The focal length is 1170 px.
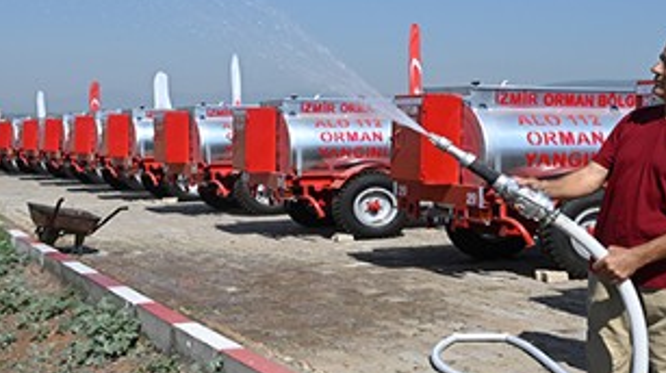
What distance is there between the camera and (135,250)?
14.7 m

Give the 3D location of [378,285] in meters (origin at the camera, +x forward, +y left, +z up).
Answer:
(11.13, -0.44, -0.94)

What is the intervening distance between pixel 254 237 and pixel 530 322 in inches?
317

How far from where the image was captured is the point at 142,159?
84.9ft

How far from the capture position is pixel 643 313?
415 centimetres

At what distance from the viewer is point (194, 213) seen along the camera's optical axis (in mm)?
21101

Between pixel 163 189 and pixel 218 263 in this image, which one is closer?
pixel 218 263

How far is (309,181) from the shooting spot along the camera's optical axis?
644 inches

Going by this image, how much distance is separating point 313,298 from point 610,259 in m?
6.45

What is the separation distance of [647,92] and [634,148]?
685 centimetres

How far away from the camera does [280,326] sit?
29.0 feet

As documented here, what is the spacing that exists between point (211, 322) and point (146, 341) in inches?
28.9

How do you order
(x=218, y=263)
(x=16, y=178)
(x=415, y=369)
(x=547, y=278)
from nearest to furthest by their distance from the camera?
1. (x=415, y=369)
2. (x=547, y=278)
3. (x=218, y=263)
4. (x=16, y=178)

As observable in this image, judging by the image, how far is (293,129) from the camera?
16652 mm

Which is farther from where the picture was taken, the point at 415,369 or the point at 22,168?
the point at 22,168

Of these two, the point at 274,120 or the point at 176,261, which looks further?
the point at 274,120

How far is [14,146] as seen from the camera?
4237 centimetres

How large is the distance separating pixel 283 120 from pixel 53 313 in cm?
744

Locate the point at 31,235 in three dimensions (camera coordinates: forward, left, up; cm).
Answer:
(1559, 395, -64)

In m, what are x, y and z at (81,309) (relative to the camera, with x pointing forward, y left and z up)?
(9.52, 2.01, -0.98)

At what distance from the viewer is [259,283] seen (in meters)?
11.4

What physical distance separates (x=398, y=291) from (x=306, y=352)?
3.03 meters

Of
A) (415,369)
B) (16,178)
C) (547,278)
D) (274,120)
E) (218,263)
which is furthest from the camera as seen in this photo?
(16,178)
